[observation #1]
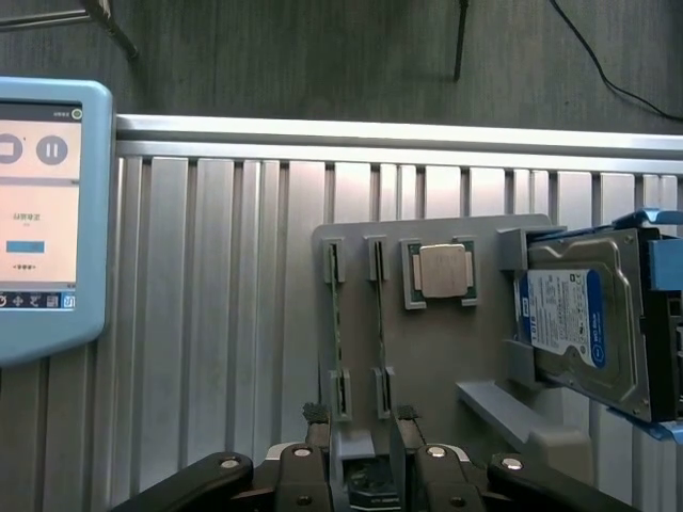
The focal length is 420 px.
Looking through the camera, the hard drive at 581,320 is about 26.1 cm away.
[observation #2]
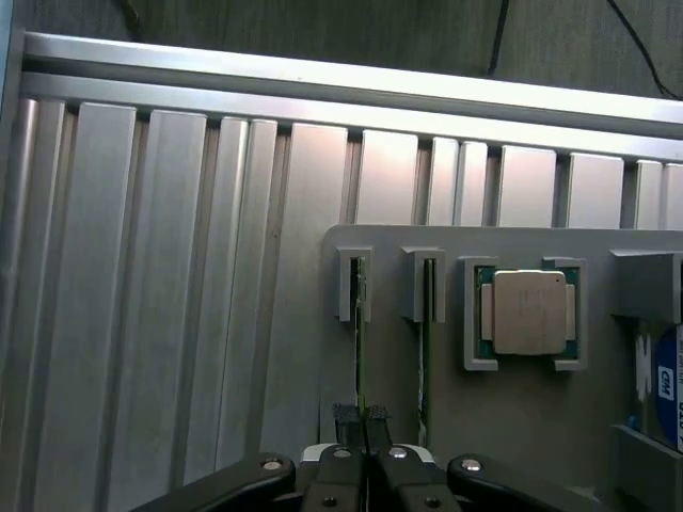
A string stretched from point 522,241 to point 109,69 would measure 24.9 cm.
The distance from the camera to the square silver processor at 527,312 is 21.2 cm.
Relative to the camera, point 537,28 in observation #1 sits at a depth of 128.1 cm.
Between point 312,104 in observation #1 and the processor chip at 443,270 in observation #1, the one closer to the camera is the processor chip at 443,270 in observation #1.
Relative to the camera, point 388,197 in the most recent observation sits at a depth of 23.5 cm.
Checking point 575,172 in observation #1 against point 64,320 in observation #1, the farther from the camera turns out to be point 575,172 in observation #1.
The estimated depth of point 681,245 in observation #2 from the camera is 23.2 cm.
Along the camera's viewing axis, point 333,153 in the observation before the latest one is 36.9 cm out.
